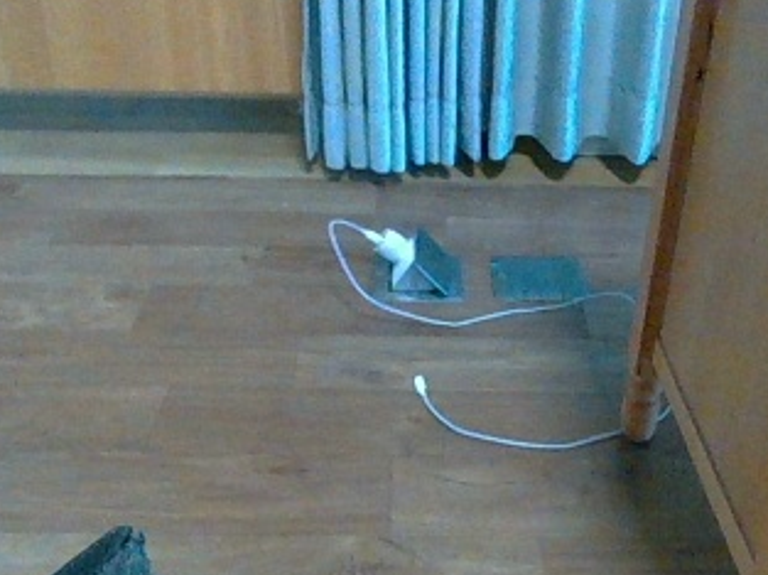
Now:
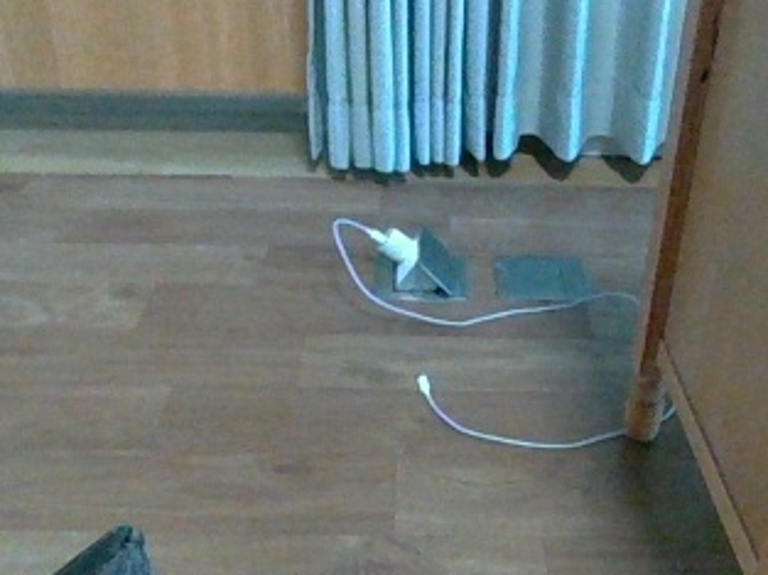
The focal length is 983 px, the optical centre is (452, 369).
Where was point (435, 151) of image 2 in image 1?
[430, 151]
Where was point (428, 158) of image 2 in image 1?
[423, 158]
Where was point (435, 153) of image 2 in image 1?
[430, 153]
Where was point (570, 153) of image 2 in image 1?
[566, 153]
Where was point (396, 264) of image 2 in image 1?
[392, 264]
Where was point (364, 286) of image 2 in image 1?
[360, 286]
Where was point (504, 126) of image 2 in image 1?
[499, 126]
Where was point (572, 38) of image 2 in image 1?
[568, 37]
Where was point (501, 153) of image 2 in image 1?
[497, 153]
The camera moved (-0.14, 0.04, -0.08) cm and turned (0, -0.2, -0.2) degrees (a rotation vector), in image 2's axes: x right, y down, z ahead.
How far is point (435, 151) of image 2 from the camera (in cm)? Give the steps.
Same point in image 1: (430, 151)
Lens distortion: small
With the camera's turn undone = (430, 151) rotated by (0, 0.2, 0.2) degrees = (434, 151)
Parallax in x = 434 - 435 = -1 px, too small to triangulate
Depth by eye ~ 146.7 cm
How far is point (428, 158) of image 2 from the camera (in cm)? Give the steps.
Same point in image 1: (423, 158)
Lens distortion: small
With the camera's turn undone = (423, 158) rotated by (0, 0.2, 0.2) degrees = (427, 158)
Parallax in x = 427 - 428 = -1 px, too small to triangulate
Depth by eye ~ 147.4 cm
